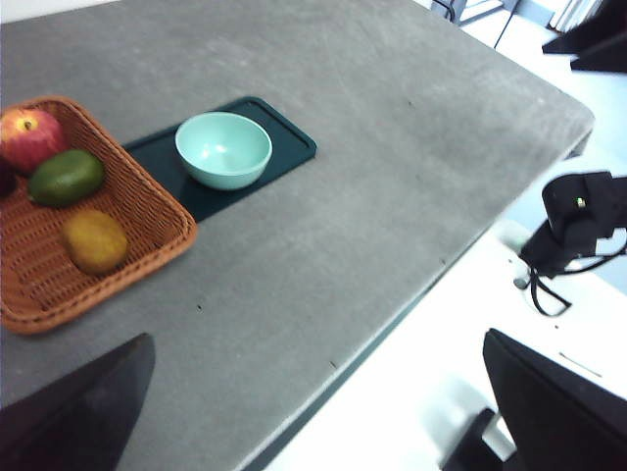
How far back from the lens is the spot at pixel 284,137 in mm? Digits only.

689

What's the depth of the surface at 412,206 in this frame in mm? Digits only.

655

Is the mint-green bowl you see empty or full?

The mint-green bowl is empty.

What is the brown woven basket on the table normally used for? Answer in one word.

Storage

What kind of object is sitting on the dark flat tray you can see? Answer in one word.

Bowl

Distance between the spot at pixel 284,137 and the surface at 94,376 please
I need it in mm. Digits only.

620

